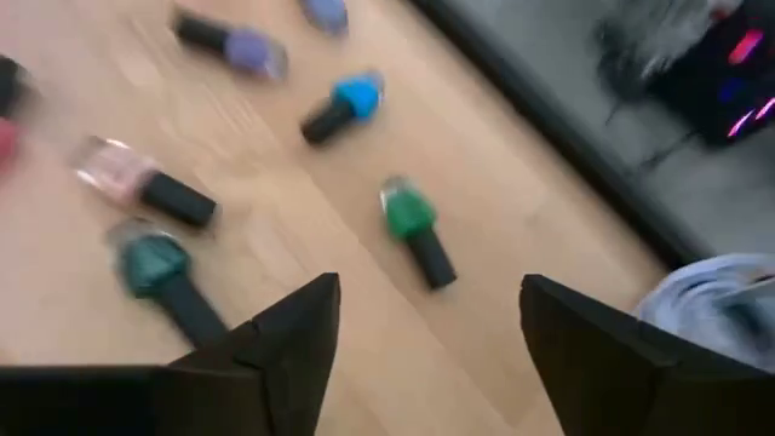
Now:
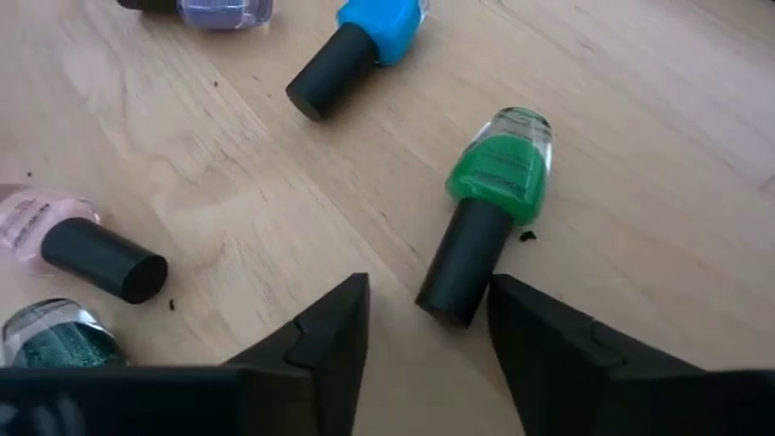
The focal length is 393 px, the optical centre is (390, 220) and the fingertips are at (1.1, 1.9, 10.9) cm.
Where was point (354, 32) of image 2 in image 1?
[343, 100]
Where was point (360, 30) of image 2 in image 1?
[347, 100]
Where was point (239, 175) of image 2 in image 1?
[259, 165]
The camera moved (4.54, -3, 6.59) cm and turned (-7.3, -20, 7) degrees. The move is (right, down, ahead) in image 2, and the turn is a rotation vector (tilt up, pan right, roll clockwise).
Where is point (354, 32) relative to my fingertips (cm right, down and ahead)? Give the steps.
Match in image 1: (343, 100)
Lens distortion: small
Corrected for the turn = (343, 100) rotated by (7.3, 20, -7) degrees = (464, 39)
Disparity in x = 464 - 354 = 110 px
Pixels from centre = 464 - 390 = 74 px
Depth = (focal length × move right - pixels from centre × move ahead) / disparity = (393 × 4.54 - 74 × 6.59) / 110 = (1784.22 - 487.66) / 110 = 1296.56 / 110 = 11.8 cm
Right of the camera = (x - centre x) × depth / focal length = (354 - 390) × 11.8 / 393 = -1.1 cm
Down from the camera = (y - centre y) × depth / focal length = (32 - 220) × 11.8 / 393 = -5.6 cm
Offset = (right, down, depth) - fingertips = (-1.1, -5.6, 11.8) - (1.1, 1.9, 10.9) = (-2.2, -7.5, 0.9) cm
Is that point where the fingertips would close? no
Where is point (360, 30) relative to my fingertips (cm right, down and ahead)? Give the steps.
Match in image 1: (347, 100)
Lens distortion: small
Corrected for the turn = (347, 100) rotated by (7.3, 20, -7) degrees = (469, 38)
Disparity in x = 469 - 360 = 109 px
Pixels from centre = 469 - 390 = 79 px
Depth = (focal length × move right - pixels from centre × move ahead) / disparity = (393 × 4.54 - 79 × 6.59) / 109 = (1784.22 - 520.61) / 109 = 1263.61 / 109 = 11.6 cm
Right of the camera = (x - centre x) × depth / focal length = (360 - 390) × 11.6 / 393 = -0.9 cm
Down from the camera = (y - centre y) × depth / focal length = (30 - 220) × 11.6 / 393 = -5.6 cm
Offset = (right, down, depth) - fingertips = (-0.9, -5.6, 11.6) - (1.1, 1.9, 10.9) = (-2.0, -7.5, 0.7) cm
Is that point where the fingertips would close? no
